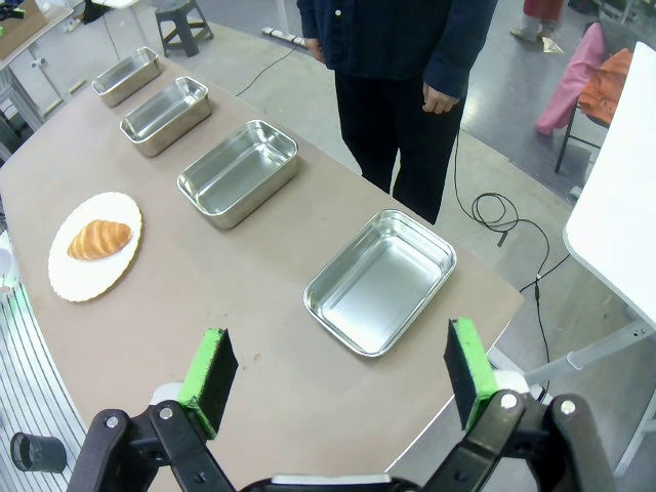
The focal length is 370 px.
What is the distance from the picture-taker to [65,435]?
0.55 meters

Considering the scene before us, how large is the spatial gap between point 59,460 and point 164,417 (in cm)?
73.2

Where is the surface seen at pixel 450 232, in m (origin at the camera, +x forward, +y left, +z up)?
(1.570, -0.560, 0.111)

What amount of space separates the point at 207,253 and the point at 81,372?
286mm

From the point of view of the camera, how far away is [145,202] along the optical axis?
62.1 centimetres

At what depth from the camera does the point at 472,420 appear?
0.10 m

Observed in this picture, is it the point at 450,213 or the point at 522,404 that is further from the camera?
the point at 450,213

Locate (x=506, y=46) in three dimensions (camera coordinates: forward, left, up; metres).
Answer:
(2.258, -1.386, 1.585)

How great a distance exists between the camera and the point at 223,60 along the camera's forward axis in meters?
2.40

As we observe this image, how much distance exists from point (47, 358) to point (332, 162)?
69.5 centimetres

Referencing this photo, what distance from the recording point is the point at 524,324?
134.9 centimetres

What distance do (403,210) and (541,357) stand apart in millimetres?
1129

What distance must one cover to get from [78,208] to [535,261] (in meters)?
1.64

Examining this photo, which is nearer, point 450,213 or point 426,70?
point 426,70

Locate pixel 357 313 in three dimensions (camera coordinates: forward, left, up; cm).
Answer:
(50.1, -4.7, -7.5)

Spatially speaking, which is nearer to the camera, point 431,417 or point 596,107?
point 431,417

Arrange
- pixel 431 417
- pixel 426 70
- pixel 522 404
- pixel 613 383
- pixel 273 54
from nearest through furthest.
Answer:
pixel 522 404, pixel 431 417, pixel 426 70, pixel 613 383, pixel 273 54

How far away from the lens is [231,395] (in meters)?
0.46

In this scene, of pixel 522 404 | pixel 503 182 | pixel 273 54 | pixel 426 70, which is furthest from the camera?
pixel 273 54

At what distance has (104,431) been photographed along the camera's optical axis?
0.08 metres

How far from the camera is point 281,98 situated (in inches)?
81.39

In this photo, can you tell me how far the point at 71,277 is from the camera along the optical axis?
0.56 m

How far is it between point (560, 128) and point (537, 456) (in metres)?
2.25
